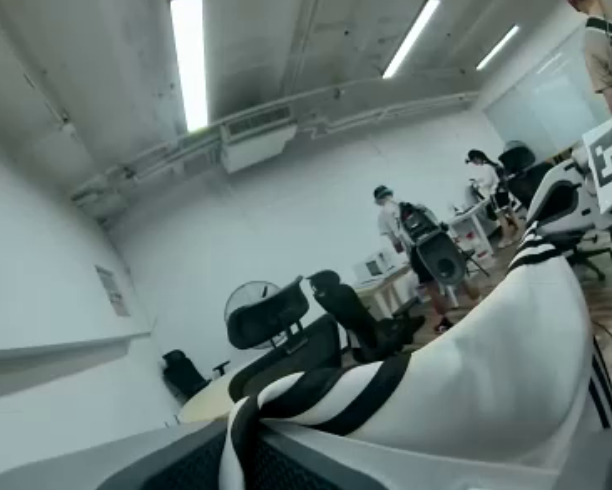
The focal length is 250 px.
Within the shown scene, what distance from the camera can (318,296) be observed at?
210.4cm

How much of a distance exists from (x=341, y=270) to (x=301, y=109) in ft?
8.113

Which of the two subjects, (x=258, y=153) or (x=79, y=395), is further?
(x=258, y=153)

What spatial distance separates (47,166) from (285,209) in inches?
117.38

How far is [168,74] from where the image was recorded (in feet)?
6.323

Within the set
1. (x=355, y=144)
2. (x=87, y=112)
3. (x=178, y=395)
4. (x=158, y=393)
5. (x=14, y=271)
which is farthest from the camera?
(x=355, y=144)

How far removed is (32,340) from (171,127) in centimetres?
260.6

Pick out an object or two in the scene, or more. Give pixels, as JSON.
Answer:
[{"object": "fabric", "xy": [455, 380]}]

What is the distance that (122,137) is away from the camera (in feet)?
7.104

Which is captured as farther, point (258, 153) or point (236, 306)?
point (258, 153)

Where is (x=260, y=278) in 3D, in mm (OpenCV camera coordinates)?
(-605, 443, 3335)

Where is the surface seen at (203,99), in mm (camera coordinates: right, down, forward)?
(-791, -1259, 1915)

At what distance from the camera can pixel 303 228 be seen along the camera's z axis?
3794mm

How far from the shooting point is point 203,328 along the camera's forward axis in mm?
2865

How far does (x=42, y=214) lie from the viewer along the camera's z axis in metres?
1.276

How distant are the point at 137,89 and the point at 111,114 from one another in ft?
1.154

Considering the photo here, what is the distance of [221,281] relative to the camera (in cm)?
314.2

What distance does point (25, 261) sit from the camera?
0.882 meters
